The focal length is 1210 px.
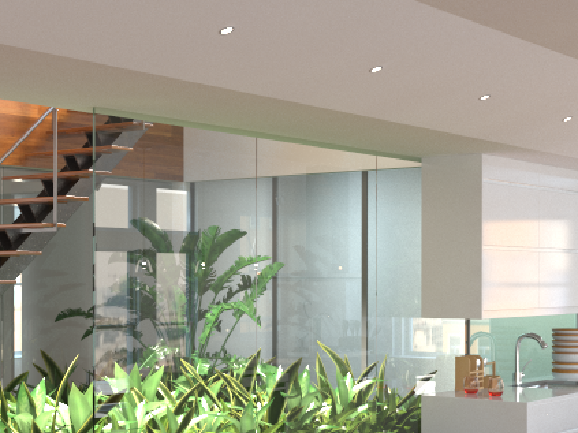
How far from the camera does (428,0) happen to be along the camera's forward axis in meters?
4.49

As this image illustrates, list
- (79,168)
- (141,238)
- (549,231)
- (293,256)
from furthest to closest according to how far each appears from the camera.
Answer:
(549,231) > (79,168) > (293,256) > (141,238)

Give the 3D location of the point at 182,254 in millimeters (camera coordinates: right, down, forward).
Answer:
(-496, 178, 5635)

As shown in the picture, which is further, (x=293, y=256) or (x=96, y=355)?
(x=293, y=256)

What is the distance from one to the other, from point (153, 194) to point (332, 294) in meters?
1.60

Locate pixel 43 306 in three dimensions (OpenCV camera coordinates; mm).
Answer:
(-1691, 619, 8219)

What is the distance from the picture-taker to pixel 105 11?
12.4 ft

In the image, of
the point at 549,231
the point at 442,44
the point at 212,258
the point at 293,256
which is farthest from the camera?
the point at 549,231

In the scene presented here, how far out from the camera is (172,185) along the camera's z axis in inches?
220

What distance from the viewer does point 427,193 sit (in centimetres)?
756

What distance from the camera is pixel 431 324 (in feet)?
25.2

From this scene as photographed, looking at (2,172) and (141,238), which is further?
(2,172)

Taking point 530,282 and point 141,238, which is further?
point 530,282

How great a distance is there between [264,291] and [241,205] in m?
0.47

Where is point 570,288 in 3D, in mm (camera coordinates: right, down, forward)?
(1892, 498, 8465)

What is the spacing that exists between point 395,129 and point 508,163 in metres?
1.75

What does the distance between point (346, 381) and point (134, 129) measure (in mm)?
2190

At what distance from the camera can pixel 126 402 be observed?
528cm

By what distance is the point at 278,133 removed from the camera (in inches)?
246

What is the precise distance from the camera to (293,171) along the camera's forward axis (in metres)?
6.43

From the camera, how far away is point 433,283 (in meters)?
7.50

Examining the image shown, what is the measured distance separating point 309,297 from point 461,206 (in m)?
1.37

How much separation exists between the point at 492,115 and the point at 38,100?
2403 mm
